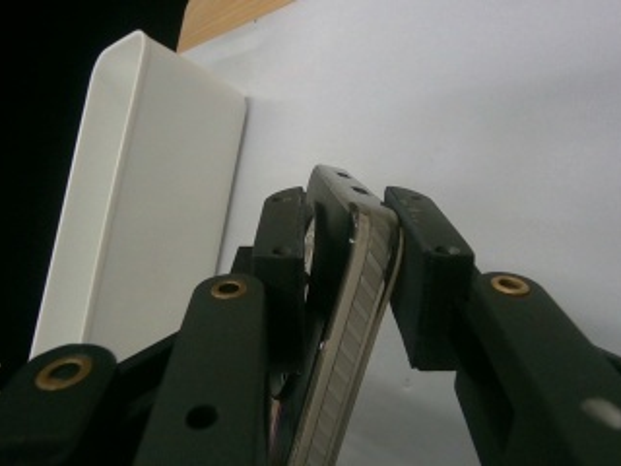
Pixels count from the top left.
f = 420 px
camera to the surface at column 295, row 179 distance pls
(in cm) 29.3 centimeters
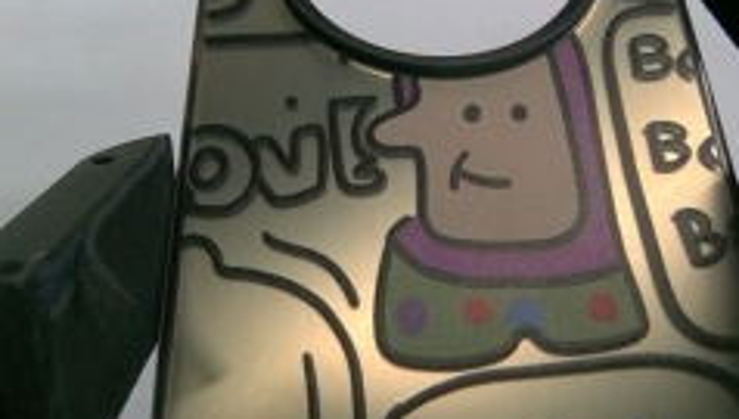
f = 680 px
camera to the surface at column 712, row 212 distance pls
(in cm) 8.1 centimeters
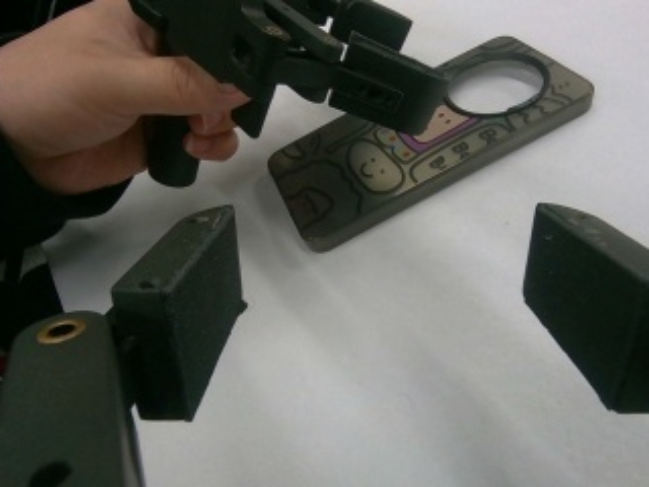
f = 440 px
camera to the surface at column 574, row 118 distance pls
(in cm) 21.4 centimeters
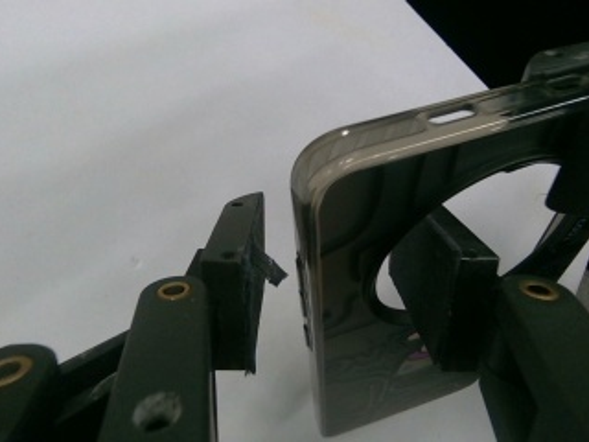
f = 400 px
camera to the surface at column 416, row 317 distance pls
(in cm) 9.2 centimeters
